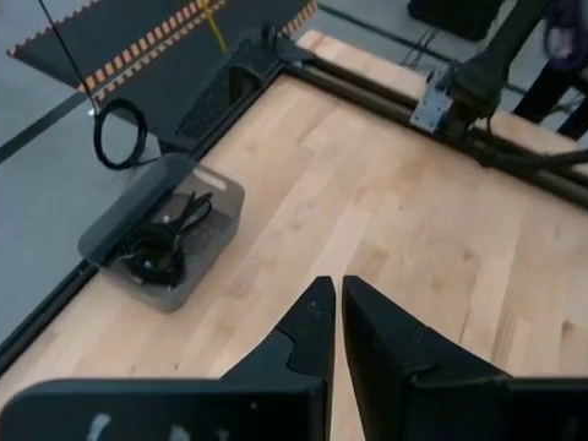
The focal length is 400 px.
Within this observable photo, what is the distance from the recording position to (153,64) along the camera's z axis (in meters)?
2.04

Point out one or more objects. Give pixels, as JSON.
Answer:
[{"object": "black cables", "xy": [157, 243]}]

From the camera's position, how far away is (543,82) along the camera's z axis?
0.93 metres

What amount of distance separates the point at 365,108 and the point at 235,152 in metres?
0.28

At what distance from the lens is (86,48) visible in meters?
2.05

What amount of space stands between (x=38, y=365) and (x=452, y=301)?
559 mm

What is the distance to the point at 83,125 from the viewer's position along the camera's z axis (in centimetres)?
178.5

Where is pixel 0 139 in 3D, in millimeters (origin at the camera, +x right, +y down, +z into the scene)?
(-1249, -347, 1698)

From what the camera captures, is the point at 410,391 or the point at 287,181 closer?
the point at 410,391

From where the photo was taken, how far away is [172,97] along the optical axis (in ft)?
6.34

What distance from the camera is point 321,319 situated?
2.96 inches

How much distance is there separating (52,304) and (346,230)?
1.382ft

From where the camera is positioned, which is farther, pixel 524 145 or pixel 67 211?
pixel 67 211

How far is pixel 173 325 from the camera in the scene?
52.3 cm

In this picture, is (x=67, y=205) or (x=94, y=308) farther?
(x=67, y=205)

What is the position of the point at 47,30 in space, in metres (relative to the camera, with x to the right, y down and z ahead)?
(-1.299, -1.004, 2.099)

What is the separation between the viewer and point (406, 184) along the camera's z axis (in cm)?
70.4

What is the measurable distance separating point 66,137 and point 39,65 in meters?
0.51
